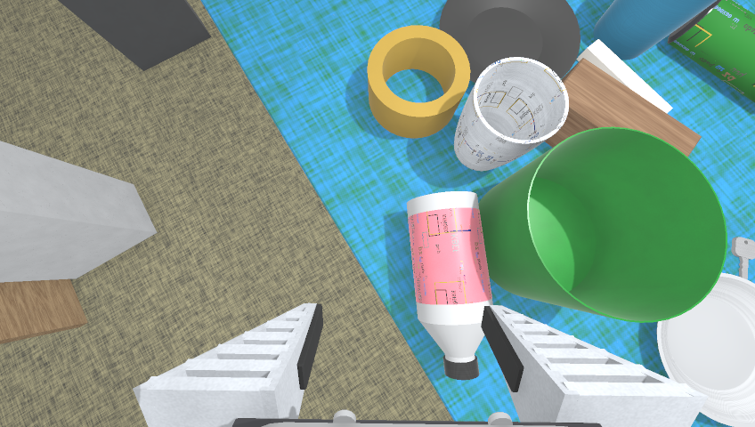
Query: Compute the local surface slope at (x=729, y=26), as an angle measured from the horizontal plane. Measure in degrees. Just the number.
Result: 36
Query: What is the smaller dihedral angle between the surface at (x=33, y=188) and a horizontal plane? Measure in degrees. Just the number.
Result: 90
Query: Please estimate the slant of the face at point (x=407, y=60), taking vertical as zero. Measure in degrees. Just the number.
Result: 0
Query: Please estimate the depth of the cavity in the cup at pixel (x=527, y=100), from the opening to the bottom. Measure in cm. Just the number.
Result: 8.8
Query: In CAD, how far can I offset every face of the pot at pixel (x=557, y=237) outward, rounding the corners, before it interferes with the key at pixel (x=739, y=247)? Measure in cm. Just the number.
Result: 14.9
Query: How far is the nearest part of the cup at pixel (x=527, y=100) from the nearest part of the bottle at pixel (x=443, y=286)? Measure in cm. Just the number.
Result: 3.6
